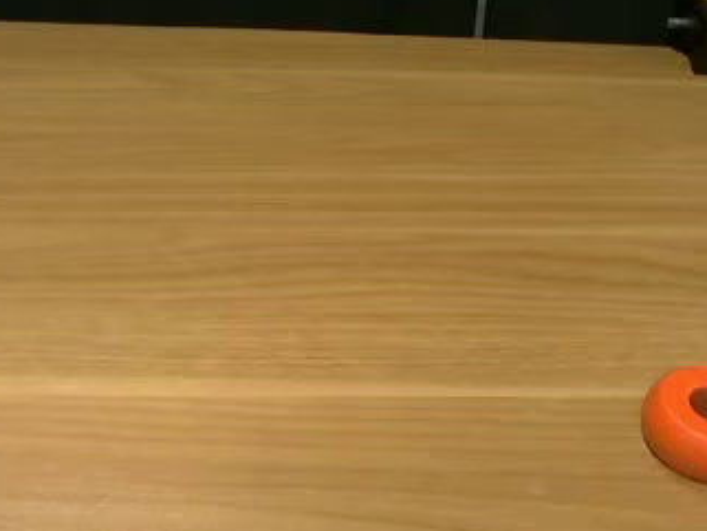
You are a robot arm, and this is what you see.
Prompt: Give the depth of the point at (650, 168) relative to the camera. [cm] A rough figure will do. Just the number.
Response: 46

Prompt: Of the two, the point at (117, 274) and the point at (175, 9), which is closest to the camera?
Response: point at (117, 274)

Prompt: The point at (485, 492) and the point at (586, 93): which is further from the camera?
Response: point at (586, 93)

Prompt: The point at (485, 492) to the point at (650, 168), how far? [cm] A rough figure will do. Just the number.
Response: 25

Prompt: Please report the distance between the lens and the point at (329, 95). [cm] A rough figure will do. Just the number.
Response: 51

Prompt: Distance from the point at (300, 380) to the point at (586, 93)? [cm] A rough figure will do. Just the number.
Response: 31

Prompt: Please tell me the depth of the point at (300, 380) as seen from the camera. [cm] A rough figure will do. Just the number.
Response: 32

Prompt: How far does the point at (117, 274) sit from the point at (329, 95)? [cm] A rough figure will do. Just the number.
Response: 20

